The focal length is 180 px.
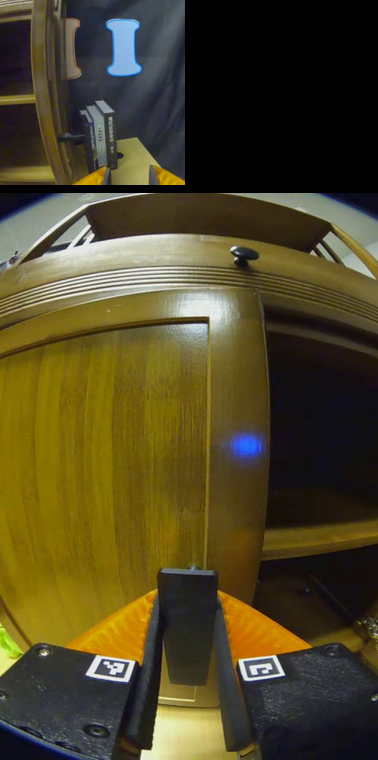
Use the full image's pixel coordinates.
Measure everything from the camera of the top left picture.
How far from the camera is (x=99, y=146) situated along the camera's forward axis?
630 mm

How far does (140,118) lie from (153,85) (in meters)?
0.206

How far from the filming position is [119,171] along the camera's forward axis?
63.5cm

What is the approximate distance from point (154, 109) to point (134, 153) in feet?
0.937

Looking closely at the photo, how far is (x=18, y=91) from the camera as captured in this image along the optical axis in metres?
0.487

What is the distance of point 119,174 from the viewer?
622 millimetres

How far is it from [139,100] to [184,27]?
1.579 feet

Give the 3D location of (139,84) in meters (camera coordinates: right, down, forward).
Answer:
(0.224, -0.045, 0.841)

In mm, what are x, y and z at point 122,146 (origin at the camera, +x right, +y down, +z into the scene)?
(137, 301, 836)

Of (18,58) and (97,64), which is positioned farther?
(97,64)

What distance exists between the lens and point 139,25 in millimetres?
777

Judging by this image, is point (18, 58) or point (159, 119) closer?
point (18, 58)

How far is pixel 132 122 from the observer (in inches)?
34.89

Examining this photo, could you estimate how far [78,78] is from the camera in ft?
2.648

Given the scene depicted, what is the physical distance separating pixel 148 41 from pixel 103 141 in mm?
559

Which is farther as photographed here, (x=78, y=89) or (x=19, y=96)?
(x=78, y=89)

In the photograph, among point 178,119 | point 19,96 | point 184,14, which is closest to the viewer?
point 19,96

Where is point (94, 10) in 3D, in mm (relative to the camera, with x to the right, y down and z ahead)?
(-6, -417, 733)

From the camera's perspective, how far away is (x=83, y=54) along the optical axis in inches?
30.73

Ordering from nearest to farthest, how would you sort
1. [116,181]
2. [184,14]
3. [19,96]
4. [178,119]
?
[19,96] → [116,181] → [184,14] → [178,119]

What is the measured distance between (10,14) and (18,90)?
0.253m

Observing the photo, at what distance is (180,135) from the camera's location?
94.8 centimetres

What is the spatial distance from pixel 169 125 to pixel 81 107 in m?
0.492
